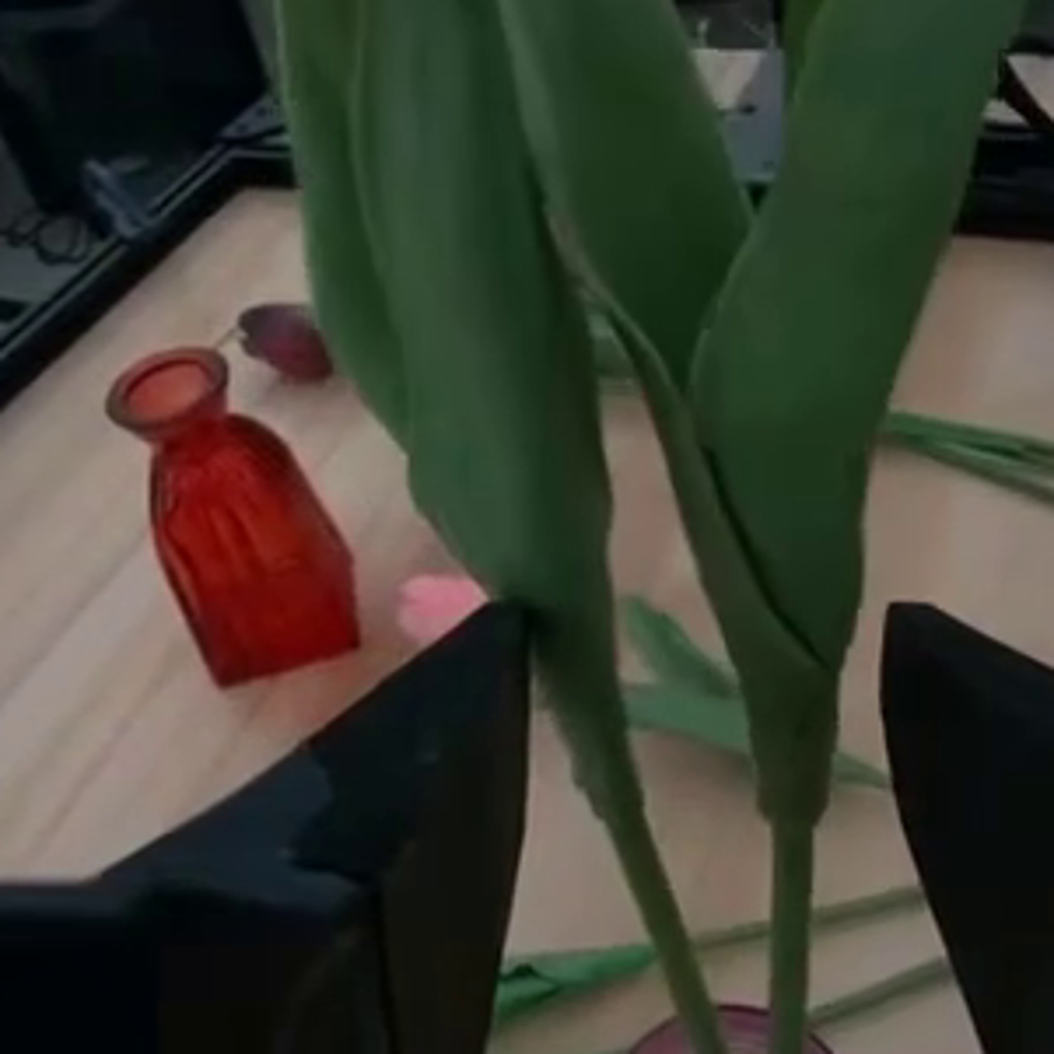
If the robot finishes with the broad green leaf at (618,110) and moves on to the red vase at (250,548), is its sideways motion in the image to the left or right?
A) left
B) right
A
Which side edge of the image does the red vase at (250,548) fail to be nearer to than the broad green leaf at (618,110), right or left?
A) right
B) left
A
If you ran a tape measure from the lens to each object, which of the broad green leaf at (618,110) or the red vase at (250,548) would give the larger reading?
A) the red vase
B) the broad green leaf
A
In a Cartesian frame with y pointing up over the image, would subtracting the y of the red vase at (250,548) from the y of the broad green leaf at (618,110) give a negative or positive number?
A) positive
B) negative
A
